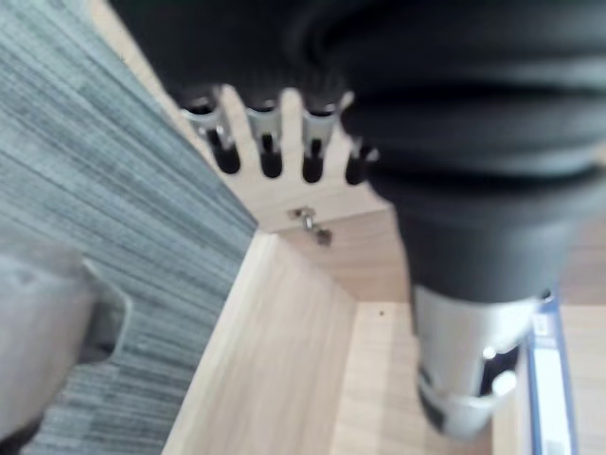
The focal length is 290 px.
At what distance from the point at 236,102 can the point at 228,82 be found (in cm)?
35.0

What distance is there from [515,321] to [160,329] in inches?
20.06

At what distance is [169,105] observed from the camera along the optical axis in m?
0.44

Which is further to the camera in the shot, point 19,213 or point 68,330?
point 19,213

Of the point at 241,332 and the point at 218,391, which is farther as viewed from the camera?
the point at 241,332

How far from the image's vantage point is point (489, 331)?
0.207ft

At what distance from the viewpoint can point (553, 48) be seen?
0.04 meters

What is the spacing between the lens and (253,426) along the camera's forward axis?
49.1 centimetres

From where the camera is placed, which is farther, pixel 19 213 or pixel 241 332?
pixel 241 332

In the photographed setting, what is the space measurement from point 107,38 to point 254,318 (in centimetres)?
47.5

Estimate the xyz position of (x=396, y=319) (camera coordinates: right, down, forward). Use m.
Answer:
(0.209, 0.209, 0.698)

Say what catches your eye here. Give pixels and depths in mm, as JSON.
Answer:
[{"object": "folder", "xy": [549, 380], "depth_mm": 324}]

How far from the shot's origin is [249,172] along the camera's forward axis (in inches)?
18.75

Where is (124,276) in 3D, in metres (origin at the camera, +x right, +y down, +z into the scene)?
(-0.279, 0.063, 0.432)

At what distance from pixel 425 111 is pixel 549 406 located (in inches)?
16.50

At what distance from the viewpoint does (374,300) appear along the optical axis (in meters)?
0.74

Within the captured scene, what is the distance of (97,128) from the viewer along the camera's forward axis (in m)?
0.43

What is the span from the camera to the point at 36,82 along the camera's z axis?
37.7cm
